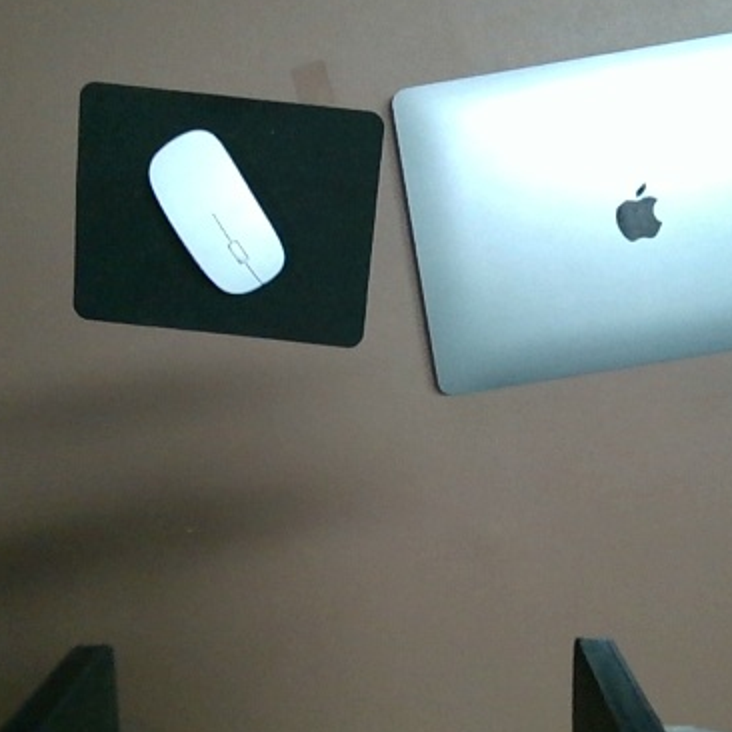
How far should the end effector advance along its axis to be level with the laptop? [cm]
37.6
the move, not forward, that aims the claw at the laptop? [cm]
right 17.6 and up 13.8
